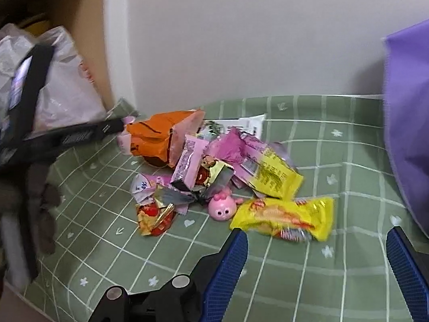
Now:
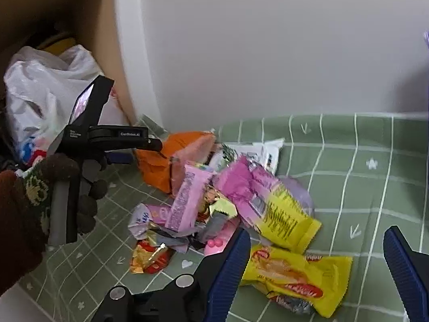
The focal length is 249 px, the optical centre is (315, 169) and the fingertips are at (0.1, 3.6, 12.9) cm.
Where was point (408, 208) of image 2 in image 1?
[369, 162]
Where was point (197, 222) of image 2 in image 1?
[196, 185]
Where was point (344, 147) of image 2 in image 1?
[314, 120]
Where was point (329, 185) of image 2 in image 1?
[305, 149]
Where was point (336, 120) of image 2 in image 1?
[307, 100]
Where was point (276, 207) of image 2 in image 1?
[268, 165]
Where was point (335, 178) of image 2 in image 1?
[309, 143]
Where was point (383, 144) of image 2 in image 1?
[344, 117]
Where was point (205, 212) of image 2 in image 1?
[201, 177]
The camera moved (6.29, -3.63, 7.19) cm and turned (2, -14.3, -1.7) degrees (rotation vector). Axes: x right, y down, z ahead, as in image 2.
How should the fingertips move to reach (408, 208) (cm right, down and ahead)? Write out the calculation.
In image 1: (369, 162)
Lens distortion: too large to triangulate
Estimated depth: about 24.6 cm
Right of the camera: about 9.7 cm
Down from the camera: about 4.1 cm
From the fingertips = (right, down, depth) - fingertips = (9.7, 4.1, 24.6) - (0.1, 3.6, 12.9) = (9.6, 0.5, 11.7) cm
Is that point where the fingertips would close? no
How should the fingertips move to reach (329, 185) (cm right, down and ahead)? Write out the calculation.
In image 1: (305, 149)
Lens distortion: small
Corrected for the turn = (305, 149) rotated by (-2, 14.3, 1.7) degrees = (368, 158)
Shift in x = 368 - 329 = 39 px
Pixels from centre = 368 - 315 = 53 px
Depth = (focal length * move right - pixels from centre * move ahead) / shift = (249 * 6.29 - 53 * 7.19) / 39 = (1566.21 - 381.07) / 39 = 1185.14 / 39 = 30.4 cm
Right of the camera = (x - centre x) * depth / focal length = (329 - 315) * 30.4 / 249 = 1.7 cm
Down from the camera = (y - centre y) * depth / focal length = (185 - 169) * 30.4 / 249 = 2.0 cm
From the fingertips = (right, down, depth) - fingertips = (1.7, 2.0, 30.4) - (0.1, 3.6, 12.9) = (1.6, -1.6, 17.5) cm
Is that point where the fingertips would close? no
